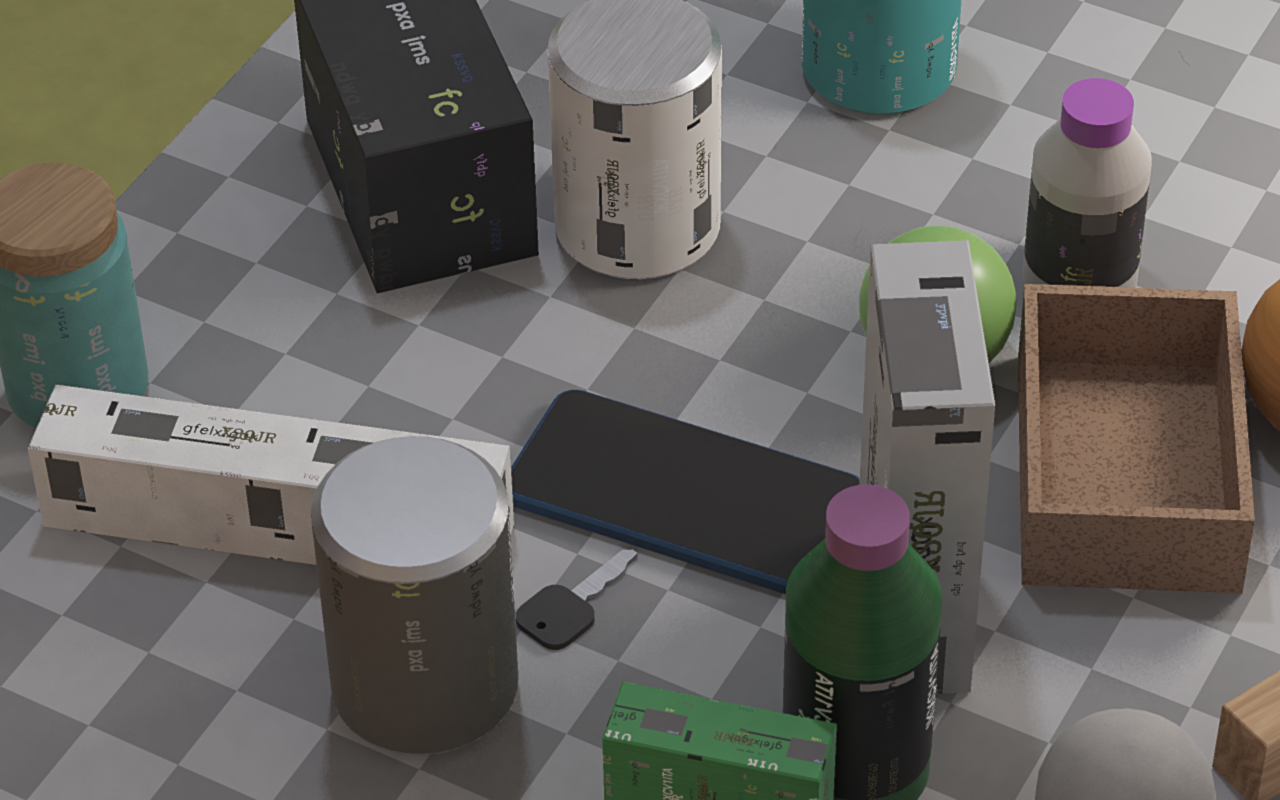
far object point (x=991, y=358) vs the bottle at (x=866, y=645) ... Point (x=991, y=358).
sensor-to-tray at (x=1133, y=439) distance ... 4.9 ft.
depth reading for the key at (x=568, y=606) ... 4.7 ft.
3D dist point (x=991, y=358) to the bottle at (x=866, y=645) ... 0.8 ft.
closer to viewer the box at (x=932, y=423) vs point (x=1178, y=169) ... The box at (x=932, y=423).
